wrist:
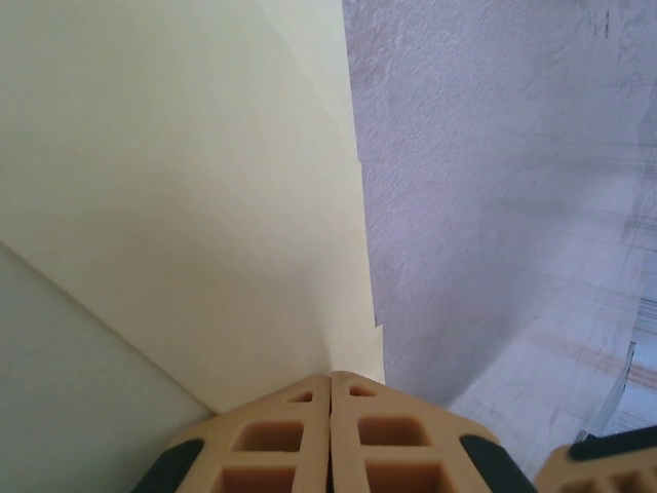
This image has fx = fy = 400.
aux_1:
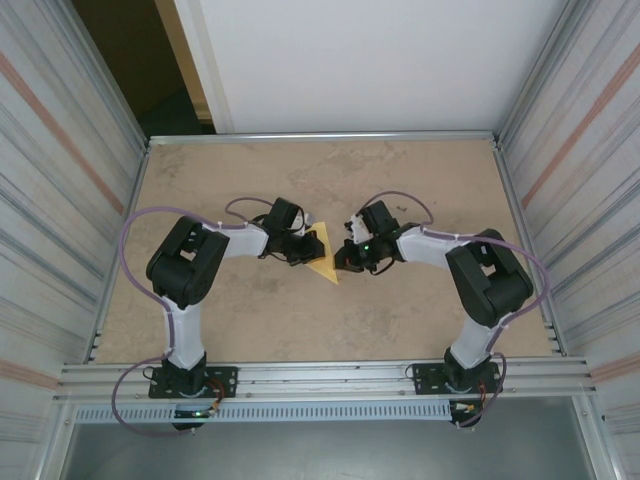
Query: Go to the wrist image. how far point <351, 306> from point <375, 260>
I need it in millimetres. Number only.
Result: 13
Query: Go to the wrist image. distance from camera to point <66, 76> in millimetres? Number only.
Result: 48
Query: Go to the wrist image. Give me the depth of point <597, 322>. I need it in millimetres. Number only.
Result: 326
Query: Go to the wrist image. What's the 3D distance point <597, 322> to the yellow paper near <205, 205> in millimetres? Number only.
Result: 365
